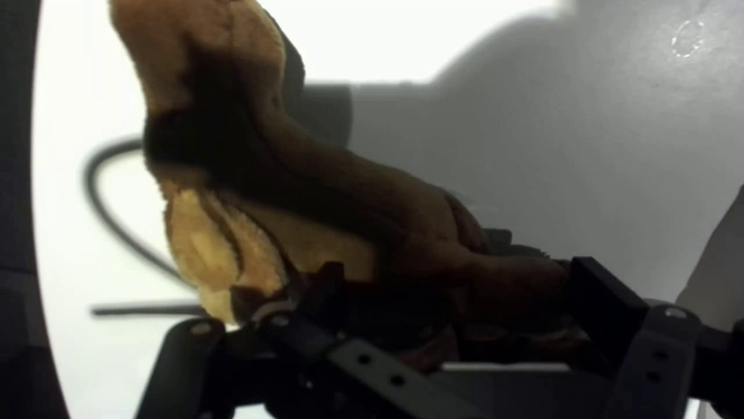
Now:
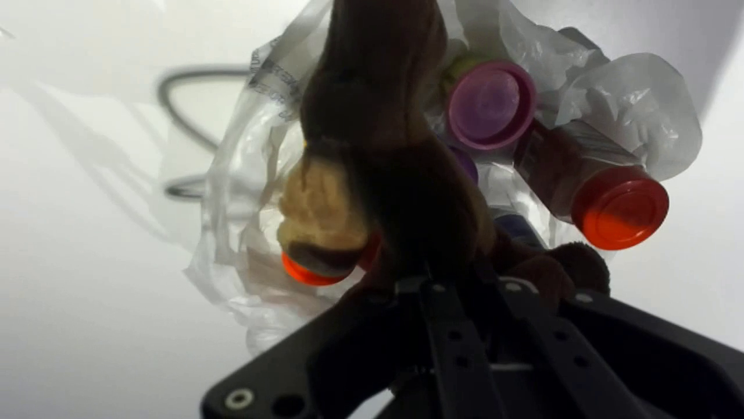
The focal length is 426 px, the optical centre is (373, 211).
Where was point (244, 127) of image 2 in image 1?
out of view
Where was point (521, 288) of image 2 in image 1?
on the gripper
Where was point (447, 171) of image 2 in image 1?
moved
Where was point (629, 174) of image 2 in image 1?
out of view
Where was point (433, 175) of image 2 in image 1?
moved
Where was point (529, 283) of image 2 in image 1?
on the gripper
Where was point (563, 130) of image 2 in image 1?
out of view
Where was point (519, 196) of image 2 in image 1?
out of view
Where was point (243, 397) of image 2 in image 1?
on the gripper
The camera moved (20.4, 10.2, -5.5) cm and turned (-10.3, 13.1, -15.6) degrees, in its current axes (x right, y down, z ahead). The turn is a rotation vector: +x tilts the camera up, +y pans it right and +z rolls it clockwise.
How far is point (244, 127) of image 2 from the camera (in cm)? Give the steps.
Same point in image 1: out of view, so can't triangulate
Estimated depth ~ 24.8 cm
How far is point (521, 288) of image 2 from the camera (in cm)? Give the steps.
Same point in image 1: it moves with the camera, so can't triangulate
Estimated depth ~ 12.7 cm
